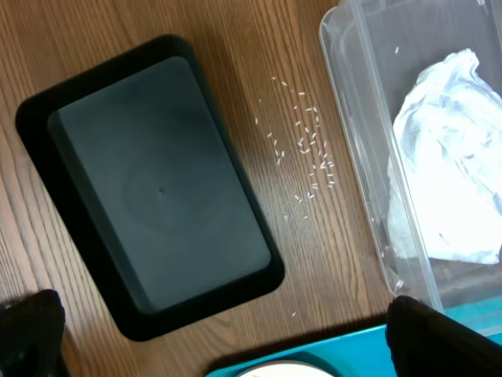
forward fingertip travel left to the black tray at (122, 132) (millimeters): 283
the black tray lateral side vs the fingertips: left
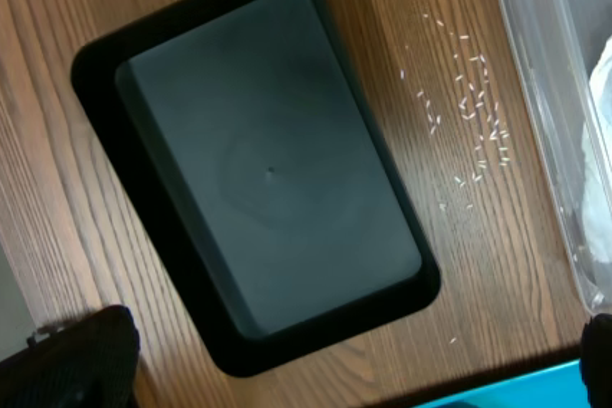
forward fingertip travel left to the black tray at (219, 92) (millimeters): 280
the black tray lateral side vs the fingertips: left
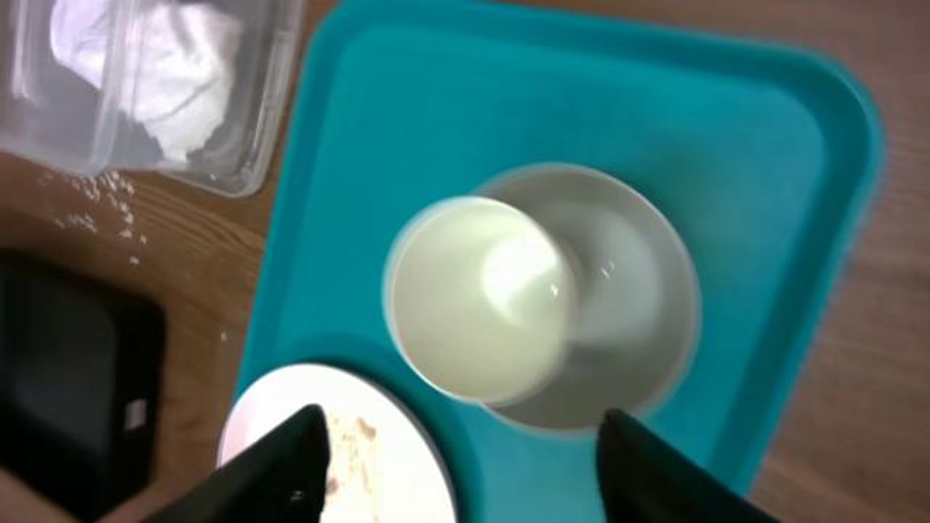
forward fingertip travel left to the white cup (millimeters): 85
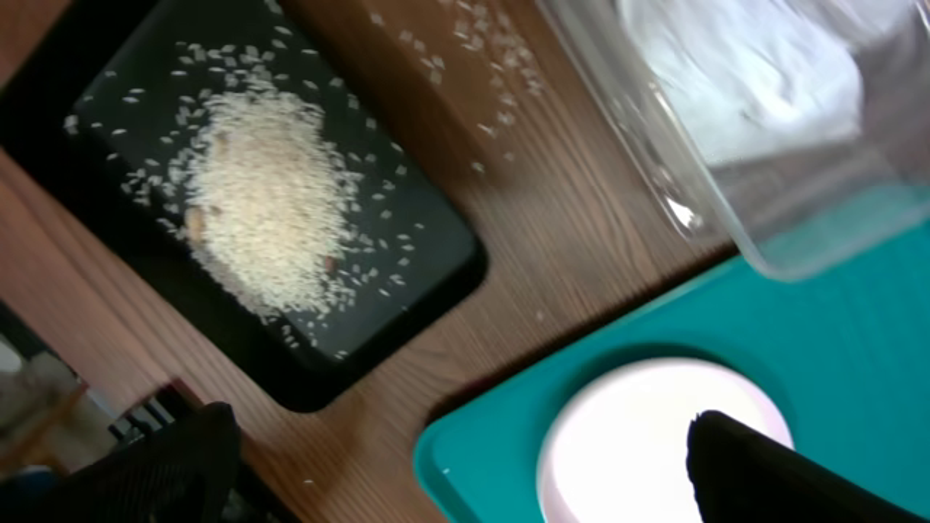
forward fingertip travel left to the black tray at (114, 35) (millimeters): 251
